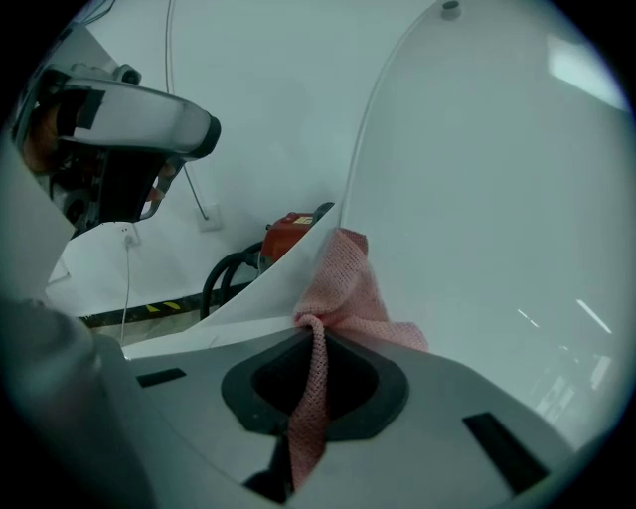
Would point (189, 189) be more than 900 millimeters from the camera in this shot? no
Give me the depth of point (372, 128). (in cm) 8.9 centimeters
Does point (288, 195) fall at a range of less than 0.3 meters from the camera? no
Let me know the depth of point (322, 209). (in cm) 34.3 centimeters
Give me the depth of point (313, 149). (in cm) 54.5 centimeters
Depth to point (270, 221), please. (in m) 0.601 meters
